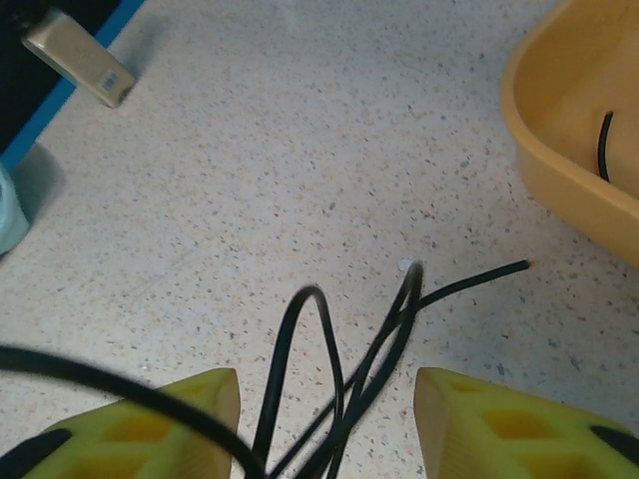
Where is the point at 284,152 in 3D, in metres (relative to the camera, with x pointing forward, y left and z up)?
(0.292, 0.027, 0.068)

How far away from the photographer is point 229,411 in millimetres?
87

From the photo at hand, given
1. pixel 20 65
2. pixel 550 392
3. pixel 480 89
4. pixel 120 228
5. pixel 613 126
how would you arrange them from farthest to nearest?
pixel 20 65 → pixel 120 228 → pixel 480 89 → pixel 613 126 → pixel 550 392

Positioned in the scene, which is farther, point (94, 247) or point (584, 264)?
point (94, 247)

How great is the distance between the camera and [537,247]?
0.20 metres

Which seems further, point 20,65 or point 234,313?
point 20,65

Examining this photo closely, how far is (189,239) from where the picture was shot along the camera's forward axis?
11.57 inches

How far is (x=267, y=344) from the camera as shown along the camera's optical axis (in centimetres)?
23.6

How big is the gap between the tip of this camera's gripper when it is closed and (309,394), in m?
0.13

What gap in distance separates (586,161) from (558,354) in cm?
10.2

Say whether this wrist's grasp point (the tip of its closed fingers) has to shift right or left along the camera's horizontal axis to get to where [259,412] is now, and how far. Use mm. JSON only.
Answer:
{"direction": "left", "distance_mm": 37}

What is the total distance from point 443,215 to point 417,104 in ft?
0.28

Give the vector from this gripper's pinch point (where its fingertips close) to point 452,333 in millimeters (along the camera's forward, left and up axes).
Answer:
(106, -66, -12)

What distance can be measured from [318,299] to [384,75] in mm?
172

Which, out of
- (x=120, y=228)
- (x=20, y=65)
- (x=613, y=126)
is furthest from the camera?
(x=20, y=65)

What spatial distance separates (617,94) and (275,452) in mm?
269

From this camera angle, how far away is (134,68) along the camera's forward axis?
0.42 m

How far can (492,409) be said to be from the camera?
0.231 feet

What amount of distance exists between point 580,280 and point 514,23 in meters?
0.18

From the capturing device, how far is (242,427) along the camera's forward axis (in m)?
0.22

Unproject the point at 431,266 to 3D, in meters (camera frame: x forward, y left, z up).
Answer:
(0.217, -0.061, -0.013)

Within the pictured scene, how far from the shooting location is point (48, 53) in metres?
0.34

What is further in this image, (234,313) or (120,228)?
(120,228)

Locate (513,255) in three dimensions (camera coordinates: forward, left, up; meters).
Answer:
(0.203, -0.100, -0.006)

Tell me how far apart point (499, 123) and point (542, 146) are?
3.67 inches

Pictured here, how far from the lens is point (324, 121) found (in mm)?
288

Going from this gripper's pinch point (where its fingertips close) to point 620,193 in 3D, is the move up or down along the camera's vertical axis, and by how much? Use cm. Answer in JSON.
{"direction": "up", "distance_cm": 5.2}
